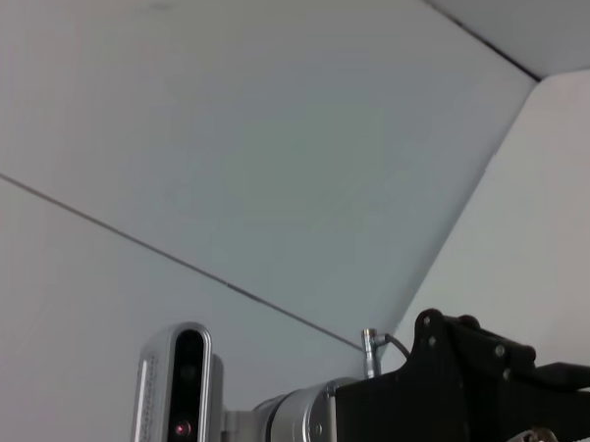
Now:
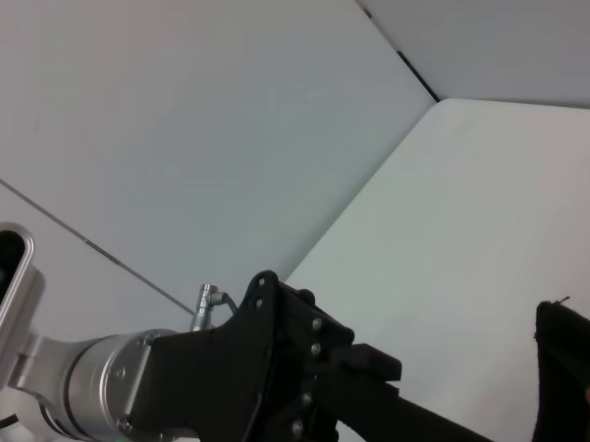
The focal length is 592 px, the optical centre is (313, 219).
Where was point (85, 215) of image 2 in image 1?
[224, 262]
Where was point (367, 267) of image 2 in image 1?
[496, 263]
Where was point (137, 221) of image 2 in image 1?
[269, 260]
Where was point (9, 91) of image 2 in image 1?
[141, 168]
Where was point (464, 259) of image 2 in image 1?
out of view
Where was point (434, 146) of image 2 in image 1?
[543, 127]
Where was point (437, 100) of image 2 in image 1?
[538, 80]
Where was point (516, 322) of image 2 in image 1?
out of view
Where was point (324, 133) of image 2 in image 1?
[427, 140]
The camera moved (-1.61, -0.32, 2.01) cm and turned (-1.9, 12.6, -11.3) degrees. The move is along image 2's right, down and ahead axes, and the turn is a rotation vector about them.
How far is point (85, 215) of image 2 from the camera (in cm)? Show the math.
Match in image 1: (224, 262)
Lens distortion: small
Without the rotation = (224, 262) rotated by (1.9, -12.6, 11.3) degrees = (80, 212)
Disparity in x = 80 - 85 = -5 px, too small to triangulate
Estimated depth ~ 62.9 cm
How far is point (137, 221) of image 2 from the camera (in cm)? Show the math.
Match in image 1: (269, 260)
Lens distortion: small
Without the rotation = (269, 260) rotated by (1.9, -12.6, 11.3) degrees = (129, 219)
Disparity in x = 129 - 137 = -8 px, too small to triangulate
Estimated depth ~ 65.4 cm
